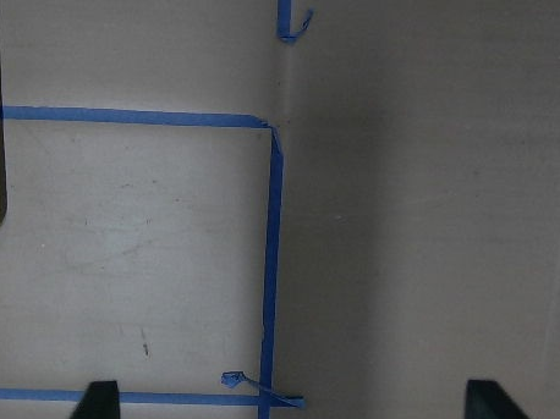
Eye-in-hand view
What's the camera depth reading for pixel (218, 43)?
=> 42.3cm.
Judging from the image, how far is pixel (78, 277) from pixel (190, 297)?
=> Approximately 9.2cm.
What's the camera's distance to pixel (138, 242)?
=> 45.6cm.
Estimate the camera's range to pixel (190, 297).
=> I'd estimate 47.0cm.
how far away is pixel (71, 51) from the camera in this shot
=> Depth: 41.8cm.
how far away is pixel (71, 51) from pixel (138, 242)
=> ~15.7cm
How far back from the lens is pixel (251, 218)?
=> 45.7cm or so.
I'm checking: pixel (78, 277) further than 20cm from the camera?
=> Yes.
